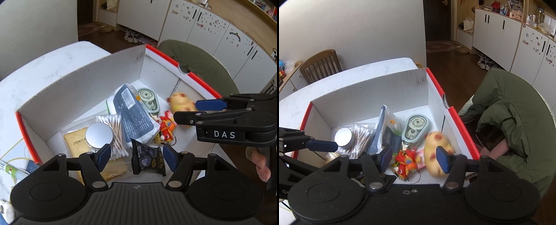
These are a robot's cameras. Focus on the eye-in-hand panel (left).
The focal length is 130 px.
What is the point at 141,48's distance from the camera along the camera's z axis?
248 mm

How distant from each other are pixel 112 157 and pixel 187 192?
0.144 m

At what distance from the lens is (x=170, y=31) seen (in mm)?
1491

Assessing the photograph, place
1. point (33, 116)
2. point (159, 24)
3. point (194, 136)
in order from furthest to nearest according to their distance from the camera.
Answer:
point (159, 24) > point (194, 136) > point (33, 116)

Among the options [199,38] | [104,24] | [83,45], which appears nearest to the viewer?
[83,45]

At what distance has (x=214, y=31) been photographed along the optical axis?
1.097 meters

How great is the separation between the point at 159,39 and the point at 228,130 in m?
1.999

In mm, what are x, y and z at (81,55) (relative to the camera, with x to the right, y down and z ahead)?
(-181, -197, 365)

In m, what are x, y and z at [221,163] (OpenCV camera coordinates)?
(0.060, 0.034, 0.073)

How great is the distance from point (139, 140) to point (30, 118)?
6.92 inches

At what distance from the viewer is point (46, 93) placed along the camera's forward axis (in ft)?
0.490

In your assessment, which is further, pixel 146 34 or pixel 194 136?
pixel 146 34

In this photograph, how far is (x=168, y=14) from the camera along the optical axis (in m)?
1.326

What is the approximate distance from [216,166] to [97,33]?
8.712ft

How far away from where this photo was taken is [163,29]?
1.550 meters

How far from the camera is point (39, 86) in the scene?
27.1 cm

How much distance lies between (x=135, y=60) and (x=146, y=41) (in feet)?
6.552

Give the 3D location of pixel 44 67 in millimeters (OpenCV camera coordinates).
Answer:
(-292, -151, 312)

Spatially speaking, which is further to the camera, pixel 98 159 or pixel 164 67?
pixel 164 67

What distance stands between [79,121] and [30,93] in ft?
0.603

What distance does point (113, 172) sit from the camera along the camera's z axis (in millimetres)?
179

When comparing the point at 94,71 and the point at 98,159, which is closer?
the point at 98,159

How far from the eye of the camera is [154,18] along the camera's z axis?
1505 mm
